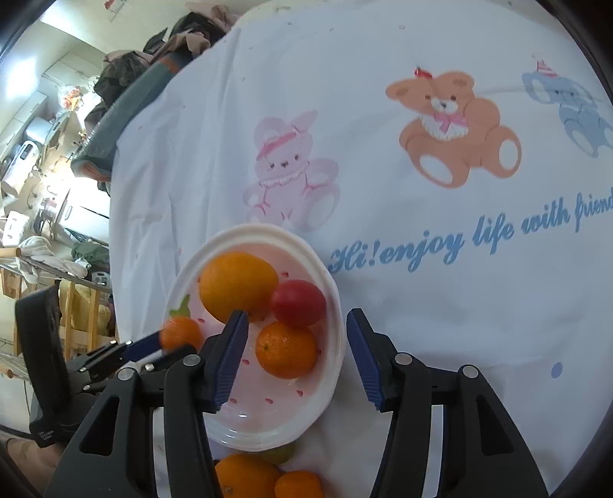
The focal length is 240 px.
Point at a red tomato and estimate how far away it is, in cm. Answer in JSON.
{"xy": [297, 303], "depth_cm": 13.8}
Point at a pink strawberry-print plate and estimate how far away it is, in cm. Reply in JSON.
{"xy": [267, 412], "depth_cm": 16.1}
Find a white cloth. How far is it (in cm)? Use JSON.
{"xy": [292, 89], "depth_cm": 25.2}
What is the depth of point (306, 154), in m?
0.21
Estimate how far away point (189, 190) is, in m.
0.30
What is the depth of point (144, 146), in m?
0.35
